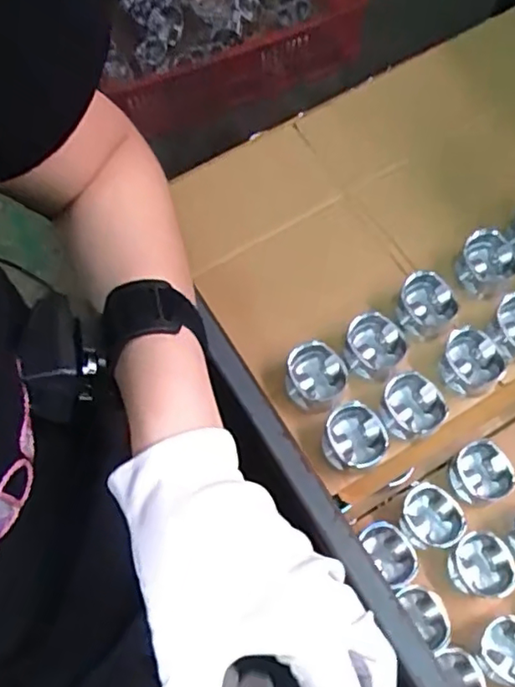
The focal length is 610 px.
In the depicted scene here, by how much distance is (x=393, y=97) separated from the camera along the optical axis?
0.92 m

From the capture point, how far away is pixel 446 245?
0.84 meters

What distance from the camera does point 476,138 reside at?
0.86 meters

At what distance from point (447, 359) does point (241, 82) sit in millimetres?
987

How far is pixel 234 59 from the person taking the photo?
4.726 feet

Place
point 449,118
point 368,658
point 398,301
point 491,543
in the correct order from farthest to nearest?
point 449,118 > point 398,301 > point 491,543 > point 368,658

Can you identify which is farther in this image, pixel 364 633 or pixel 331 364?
pixel 331 364

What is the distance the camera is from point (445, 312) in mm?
763

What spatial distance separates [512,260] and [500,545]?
35.7 centimetres

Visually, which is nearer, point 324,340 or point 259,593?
point 259,593

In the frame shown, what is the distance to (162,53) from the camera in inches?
59.60

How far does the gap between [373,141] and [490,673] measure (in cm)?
72.6

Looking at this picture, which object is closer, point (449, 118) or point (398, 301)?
point (398, 301)

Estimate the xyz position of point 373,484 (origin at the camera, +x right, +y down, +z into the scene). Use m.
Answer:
(0.144, 0.174, 0.724)

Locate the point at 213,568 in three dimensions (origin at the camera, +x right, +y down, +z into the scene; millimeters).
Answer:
(-18, 93, 241)

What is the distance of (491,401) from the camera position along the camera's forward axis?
739 mm

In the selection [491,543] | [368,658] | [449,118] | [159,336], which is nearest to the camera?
[368,658]

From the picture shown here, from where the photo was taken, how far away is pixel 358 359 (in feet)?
2.37

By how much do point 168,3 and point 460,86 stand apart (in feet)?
2.82

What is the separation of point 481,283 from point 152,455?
62.3 centimetres

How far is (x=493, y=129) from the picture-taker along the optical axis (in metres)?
0.87

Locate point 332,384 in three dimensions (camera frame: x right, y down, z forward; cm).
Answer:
(9.1, 5.0, 72.6)

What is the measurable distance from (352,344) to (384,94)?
41.8 cm
